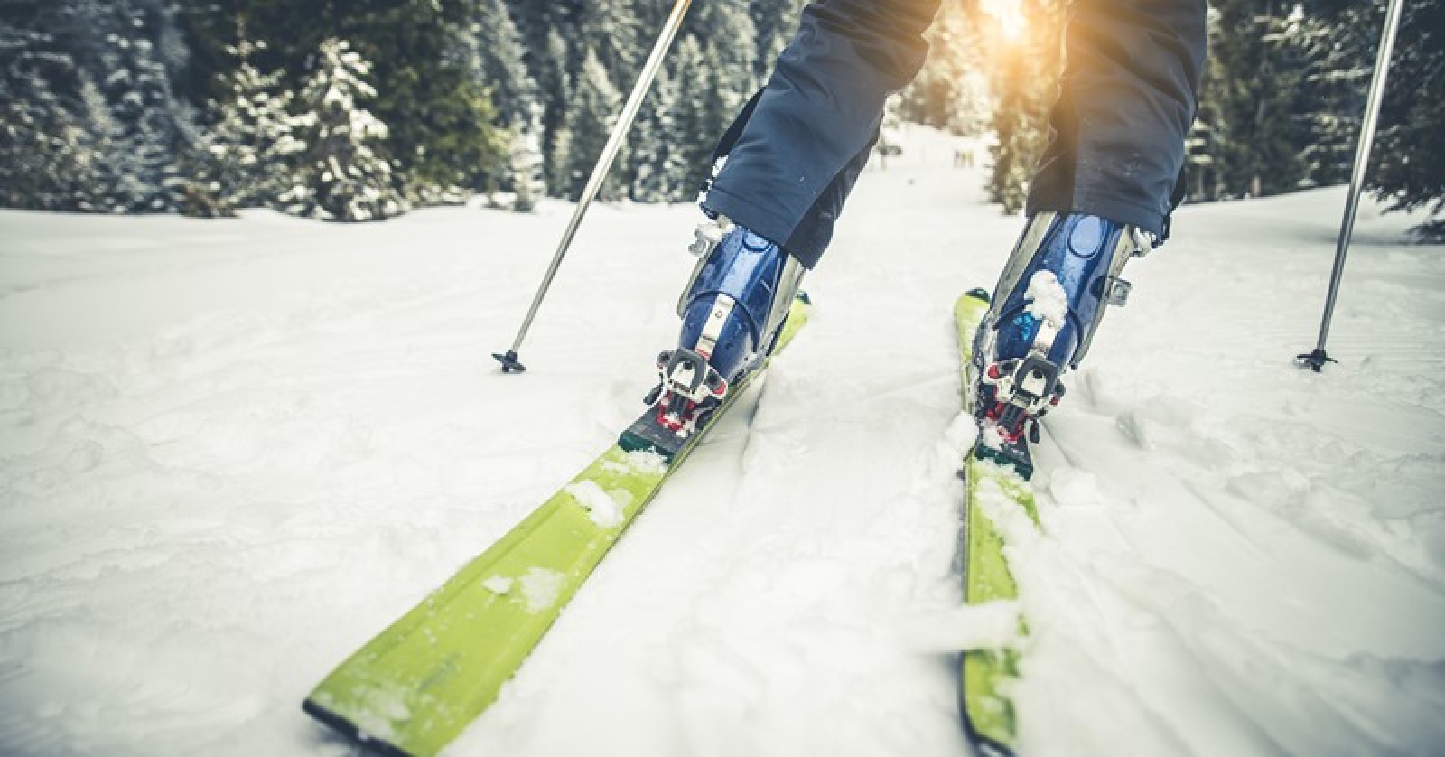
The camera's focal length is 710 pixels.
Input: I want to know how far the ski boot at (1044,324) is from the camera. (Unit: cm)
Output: About 78.8 centimeters
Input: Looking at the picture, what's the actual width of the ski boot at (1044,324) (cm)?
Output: About 11.7 centimeters
